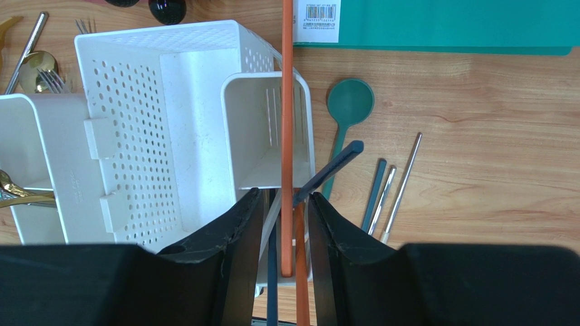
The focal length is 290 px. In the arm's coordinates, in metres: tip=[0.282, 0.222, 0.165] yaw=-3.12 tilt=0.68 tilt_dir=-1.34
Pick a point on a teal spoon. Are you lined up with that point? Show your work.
Teal spoon: pixel (351, 96)
Spot straight below the gripper: (311, 147)
Offset right in the picture ≈ 0.036 m
Offset up in the picture ≈ 0.049 m
Picture right, in the arm's axes = (cos(yaw), sin(yaw)) = (cos(-3.12), sin(-3.12)) = (-1.000, -0.022)
Picture up, in the arm's axes = (-sin(yaw), cos(yaw)) = (0.022, -1.000)
Move = offset right · picture right + offset up · picture up = 0.036 · (-1.000, -0.022) + 0.049 · (0.022, -1.000) = (-0.035, -0.050) m
New position = tip + move = (0.282, 0.222) + (-0.035, -0.050) = (0.247, 0.172) m
Distance to move = √((-0.035)² + (-0.050)²) = 0.061 m
Lined up (within 0.02 m)? 0.061 ≥ 0.02, so no
